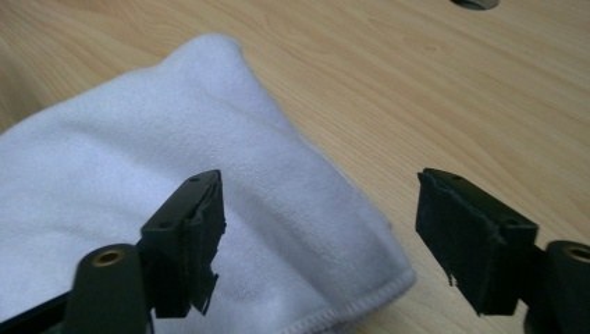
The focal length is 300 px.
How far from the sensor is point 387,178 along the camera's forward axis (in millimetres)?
186

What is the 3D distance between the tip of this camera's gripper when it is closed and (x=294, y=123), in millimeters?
104

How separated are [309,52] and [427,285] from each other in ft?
0.62

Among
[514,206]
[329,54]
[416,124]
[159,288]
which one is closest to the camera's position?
[159,288]

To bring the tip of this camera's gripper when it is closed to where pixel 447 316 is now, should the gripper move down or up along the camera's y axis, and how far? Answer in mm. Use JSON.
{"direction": "down", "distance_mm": 67}

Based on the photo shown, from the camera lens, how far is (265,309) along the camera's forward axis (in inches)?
5.03

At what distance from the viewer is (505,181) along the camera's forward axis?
184 mm

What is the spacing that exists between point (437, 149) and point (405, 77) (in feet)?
0.22

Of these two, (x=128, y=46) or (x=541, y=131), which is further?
(x=128, y=46)

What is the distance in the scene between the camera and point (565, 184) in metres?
0.18

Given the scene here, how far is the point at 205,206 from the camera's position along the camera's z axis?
0.248 feet

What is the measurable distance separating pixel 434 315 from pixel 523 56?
8.75 inches

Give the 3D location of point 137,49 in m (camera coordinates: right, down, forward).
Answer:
(-0.133, -0.099, 0.253)

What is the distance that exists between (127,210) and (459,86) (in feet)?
0.78

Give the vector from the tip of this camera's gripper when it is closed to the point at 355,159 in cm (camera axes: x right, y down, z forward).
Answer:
(3.0, -1.1, 8.1)

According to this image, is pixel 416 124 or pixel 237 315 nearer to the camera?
pixel 237 315

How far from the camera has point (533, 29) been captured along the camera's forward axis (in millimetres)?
261

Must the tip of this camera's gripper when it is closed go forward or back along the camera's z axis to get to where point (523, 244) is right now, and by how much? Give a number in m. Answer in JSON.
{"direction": "back", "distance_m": 0.048}

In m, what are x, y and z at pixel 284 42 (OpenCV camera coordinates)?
(-0.008, -0.105, 0.255)

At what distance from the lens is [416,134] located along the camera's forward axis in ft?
0.67

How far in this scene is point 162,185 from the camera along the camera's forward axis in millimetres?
168

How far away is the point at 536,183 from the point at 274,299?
0.566 ft

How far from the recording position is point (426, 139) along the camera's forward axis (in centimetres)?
20.1

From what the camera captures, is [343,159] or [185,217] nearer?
[185,217]

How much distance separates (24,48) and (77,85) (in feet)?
0.25

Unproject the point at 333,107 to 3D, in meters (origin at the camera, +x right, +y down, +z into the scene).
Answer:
(0.028, -0.042, 0.216)

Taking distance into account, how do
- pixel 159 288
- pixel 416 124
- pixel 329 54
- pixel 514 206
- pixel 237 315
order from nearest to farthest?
pixel 159 288 < pixel 237 315 < pixel 514 206 < pixel 416 124 < pixel 329 54
